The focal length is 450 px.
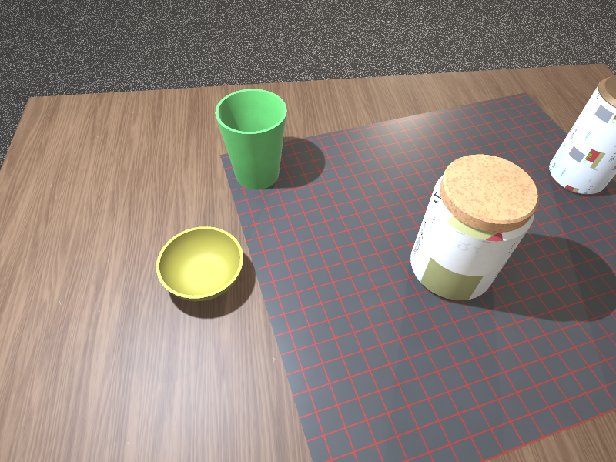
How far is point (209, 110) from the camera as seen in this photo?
61.2cm

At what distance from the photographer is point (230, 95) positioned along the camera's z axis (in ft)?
1.580

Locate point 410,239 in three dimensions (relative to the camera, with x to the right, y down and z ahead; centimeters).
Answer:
(11.0, 1.0, 48.6)

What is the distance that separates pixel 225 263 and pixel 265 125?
6.68 inches

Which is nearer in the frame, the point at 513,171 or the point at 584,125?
the point at 513,171

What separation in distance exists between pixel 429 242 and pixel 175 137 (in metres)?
0.354

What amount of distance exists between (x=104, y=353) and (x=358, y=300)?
238 millimetres

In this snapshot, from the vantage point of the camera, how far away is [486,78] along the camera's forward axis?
0.670 meters

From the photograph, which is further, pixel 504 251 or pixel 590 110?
pixel 590 110

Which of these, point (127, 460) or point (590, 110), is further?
point (590, 110)

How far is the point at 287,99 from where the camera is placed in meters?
0.630

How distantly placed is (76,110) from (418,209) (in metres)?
0.469

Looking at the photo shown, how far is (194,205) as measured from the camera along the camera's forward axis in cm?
50.9

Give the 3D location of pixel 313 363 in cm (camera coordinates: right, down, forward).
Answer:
(0.4, 11.8, 40.0)

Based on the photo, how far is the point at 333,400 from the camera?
381 mm

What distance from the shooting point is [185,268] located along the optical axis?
1.487ft

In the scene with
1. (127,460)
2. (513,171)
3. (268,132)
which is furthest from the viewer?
(268,132)

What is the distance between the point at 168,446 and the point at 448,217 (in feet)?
0.956

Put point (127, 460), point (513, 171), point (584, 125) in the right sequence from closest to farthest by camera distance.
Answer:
point (127, 460)
point (513, 171)
point (584, 125)

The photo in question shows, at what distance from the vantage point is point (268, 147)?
469mm

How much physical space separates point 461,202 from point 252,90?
0.853 feet

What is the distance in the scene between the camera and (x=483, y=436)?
0.366 meters

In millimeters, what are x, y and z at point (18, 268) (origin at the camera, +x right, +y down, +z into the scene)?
(-293, 38, 454)
